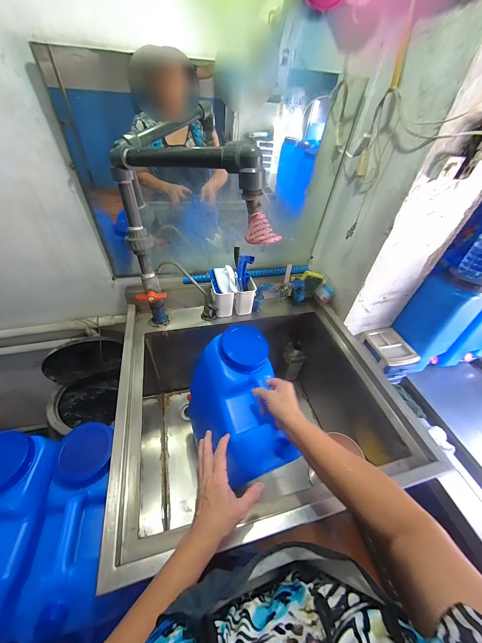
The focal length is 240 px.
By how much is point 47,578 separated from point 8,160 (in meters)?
0.859

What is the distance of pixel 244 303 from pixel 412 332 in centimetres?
68.8

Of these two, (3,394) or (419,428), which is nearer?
(419,428)

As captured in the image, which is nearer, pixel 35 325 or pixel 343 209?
pixel 343 209

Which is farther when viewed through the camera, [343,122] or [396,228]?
[343,122]

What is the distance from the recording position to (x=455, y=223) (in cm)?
68.6

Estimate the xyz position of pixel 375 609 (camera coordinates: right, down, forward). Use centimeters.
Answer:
(12.6, 27.0, 22.6)

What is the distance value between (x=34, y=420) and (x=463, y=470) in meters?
1.946

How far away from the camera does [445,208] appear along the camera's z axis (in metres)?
0.641

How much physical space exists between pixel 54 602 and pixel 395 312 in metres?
1.192

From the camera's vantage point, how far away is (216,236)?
94.7 centimetres

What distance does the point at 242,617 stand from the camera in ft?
0.731

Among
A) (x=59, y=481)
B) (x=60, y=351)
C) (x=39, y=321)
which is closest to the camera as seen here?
(x=59, y=481)

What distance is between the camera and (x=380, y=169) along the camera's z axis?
25.47 inches

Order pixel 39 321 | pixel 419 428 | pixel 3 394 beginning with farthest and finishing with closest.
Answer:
1. pixel 3 394
2. pixel 39 321
3. pixel 419 428

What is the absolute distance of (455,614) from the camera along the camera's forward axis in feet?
0.682

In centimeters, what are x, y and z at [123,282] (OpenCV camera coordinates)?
(-42.3, -14.0, 87.0)

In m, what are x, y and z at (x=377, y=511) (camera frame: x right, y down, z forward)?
(0.193, 0.268, 0.340)

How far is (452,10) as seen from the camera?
1.454 ft

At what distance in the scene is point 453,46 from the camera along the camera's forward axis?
45.0cm

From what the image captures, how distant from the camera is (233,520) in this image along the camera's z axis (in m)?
0.368

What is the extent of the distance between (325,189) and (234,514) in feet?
3.225

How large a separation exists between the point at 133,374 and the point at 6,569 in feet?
1.341
